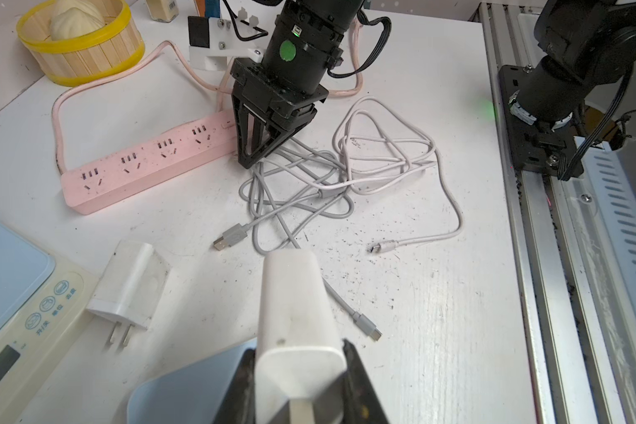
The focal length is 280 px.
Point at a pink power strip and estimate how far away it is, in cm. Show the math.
Location: (115, 177)
Edges: (143, 143), (159, 183)
Size in pixels = √((159 − 143)² + (183 − 143)²) = 43 px
True size ≈ 4.8 cm
Distance from the camera = focal length × true size / size in pixels = 280 × 4.8 / 43 = 31.3 cm
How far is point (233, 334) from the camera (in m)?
0.25
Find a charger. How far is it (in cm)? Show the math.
Location: (129, 289)
Edges: (100, 279), (156, 306)
Size in pixels = √((156 − 100)² + (306 − 279)²) = 62 px
True size ≈ 5.3 cm
Distance from the camera = focal length × true size / size in pixels = 280 × 5.3 / 62 = 23.9 cm
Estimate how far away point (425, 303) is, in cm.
25.9
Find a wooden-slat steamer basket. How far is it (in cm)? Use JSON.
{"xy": [93, 56], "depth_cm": 42.2}
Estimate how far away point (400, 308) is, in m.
0.26
